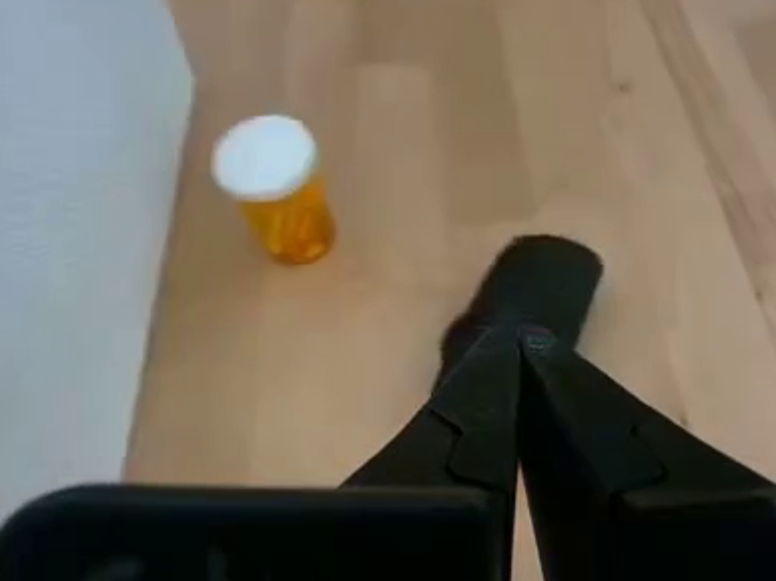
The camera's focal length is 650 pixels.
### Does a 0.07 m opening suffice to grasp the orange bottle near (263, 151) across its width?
Yes.

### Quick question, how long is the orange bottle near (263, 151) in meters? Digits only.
0.074

